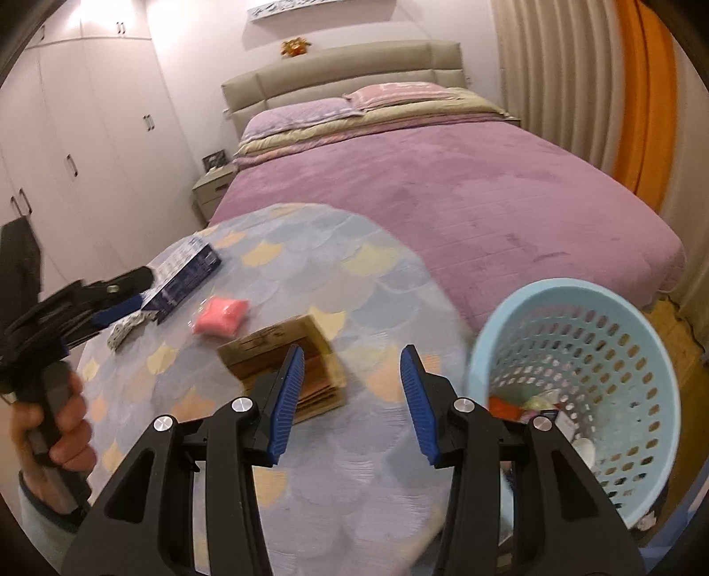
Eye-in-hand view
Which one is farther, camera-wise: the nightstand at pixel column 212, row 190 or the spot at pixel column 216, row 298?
nightstand at pixel column 212, row 190
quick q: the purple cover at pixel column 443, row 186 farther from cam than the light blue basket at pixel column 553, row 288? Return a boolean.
True
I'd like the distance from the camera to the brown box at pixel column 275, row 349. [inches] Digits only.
7.6
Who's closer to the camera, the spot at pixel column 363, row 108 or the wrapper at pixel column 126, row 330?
wrapper at pixel column 126, row 330
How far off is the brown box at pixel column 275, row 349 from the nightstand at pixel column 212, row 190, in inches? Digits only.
81.7
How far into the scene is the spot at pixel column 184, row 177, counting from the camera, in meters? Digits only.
1.726
